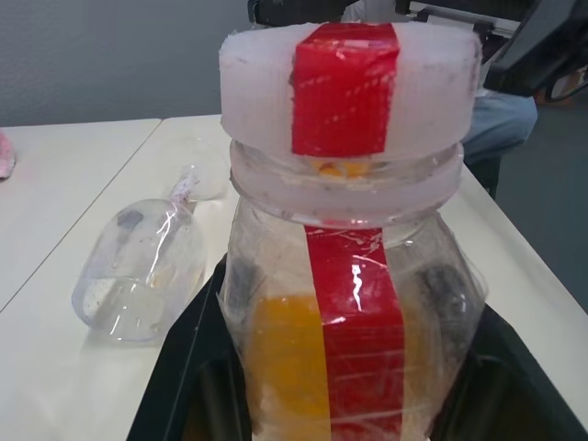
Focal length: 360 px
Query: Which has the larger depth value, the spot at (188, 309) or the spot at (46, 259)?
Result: spot at (46, 259)
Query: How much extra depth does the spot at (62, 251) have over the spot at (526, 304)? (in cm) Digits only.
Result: 6.7
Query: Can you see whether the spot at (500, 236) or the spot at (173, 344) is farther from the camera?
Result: spot at (500, 236)
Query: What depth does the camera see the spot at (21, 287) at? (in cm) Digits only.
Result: 27.4
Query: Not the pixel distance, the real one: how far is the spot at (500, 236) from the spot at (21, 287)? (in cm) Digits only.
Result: 38.4
